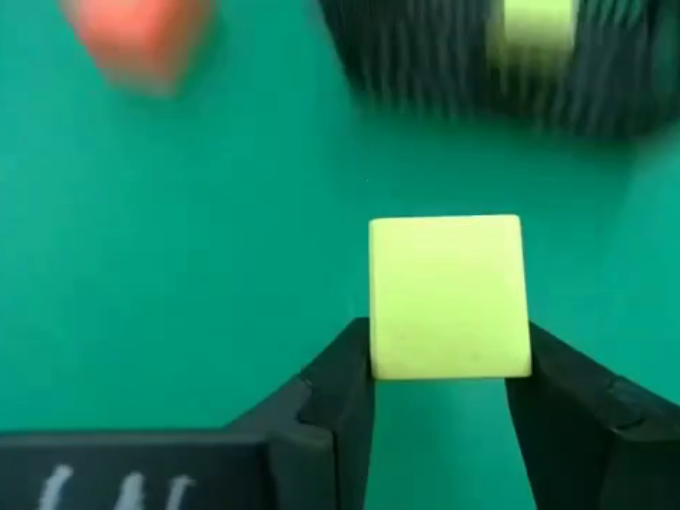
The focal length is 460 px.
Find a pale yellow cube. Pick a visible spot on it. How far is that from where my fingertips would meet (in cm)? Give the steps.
Where the fingertips would meet: pixel (439, 336), depth ~ 10.9 cm
Pale yellow cube: pixel (449, 320), depth ~ 8.5 cm
Ahead = object depth - fingertip depth = 8.5 - 10.9 = -2.4 cm
Right of the fingertips ~ 0.0 cm
Down from the fingertips ~ -0.7 cm
Straight-line distance = sqrt(ahead**2 + right**2 + down**2) = sqrt((-2.4)**2 + 0.0**2 + (-0.7)**2) = 2.5 cm
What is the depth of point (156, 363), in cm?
14.9
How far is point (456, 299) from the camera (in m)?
0.09
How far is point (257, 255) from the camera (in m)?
0.16
